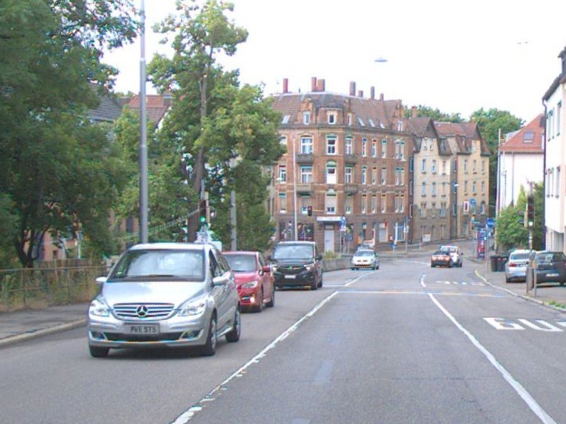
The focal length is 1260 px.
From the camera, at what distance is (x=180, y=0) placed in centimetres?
6291

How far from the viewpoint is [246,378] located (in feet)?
49.5

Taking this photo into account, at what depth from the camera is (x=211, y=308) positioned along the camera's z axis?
1870 centimetres

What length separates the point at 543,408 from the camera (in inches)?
471

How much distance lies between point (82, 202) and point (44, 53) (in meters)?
10.7

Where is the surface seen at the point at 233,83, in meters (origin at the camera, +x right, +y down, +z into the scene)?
(-2.43, -6.15, 64.37)

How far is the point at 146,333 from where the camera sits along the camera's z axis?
18.6 m

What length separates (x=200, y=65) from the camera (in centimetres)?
6239

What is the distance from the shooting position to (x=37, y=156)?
120ft

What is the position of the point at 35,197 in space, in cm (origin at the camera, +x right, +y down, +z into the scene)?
(-746, -39, 3973)

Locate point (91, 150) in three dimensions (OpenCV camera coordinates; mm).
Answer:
(-6025, -1854, 41355)

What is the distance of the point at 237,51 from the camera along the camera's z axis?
6286cm

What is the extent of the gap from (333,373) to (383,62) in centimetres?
2849

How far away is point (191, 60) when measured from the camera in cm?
6251
